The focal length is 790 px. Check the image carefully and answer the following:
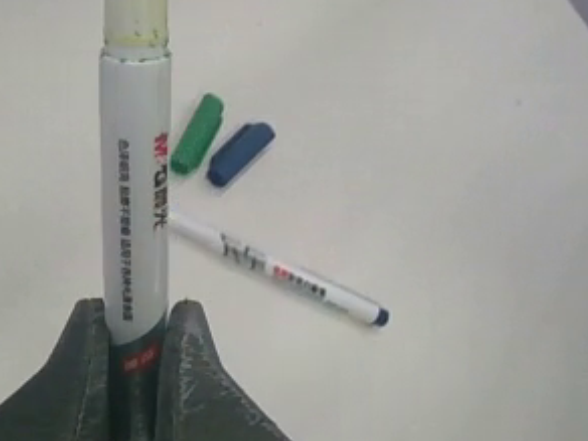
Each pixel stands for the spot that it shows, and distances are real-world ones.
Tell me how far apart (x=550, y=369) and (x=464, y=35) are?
0.212m

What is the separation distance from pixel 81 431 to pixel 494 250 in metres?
0.402

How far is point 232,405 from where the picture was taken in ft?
0.314

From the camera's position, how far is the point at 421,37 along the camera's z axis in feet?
1.605

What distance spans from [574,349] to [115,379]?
415 millimetres

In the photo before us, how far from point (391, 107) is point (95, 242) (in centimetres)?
20.7

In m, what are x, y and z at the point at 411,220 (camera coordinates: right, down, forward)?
(0.061, 0.000, 0.430)

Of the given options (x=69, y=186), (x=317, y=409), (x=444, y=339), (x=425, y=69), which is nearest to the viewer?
(x=69, y=186)

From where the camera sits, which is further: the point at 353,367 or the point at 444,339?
the point at 444,339

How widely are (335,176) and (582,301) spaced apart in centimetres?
19.2

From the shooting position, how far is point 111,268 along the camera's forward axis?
0.114 metres

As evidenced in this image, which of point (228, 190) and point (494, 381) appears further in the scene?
point (494, 381)

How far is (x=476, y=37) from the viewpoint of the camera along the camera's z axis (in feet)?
1.721

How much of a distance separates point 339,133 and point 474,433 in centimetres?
16.5

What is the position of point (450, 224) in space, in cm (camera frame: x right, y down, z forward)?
(8.5, 0.2, 44.8)

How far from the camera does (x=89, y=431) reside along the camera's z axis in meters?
0.086

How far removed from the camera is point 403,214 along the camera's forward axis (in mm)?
427

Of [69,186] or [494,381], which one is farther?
[494,381]

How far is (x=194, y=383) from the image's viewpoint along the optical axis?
0.101m

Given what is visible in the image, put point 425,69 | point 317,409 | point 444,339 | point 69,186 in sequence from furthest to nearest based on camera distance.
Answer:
point 425,69
point 444,339
point 317,409
point 69,186

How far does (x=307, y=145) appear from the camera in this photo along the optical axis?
1.312 ft

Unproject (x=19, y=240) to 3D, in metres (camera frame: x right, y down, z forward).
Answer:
(-0.106, 0.008, 0.291)

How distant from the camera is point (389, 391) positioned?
382 mm
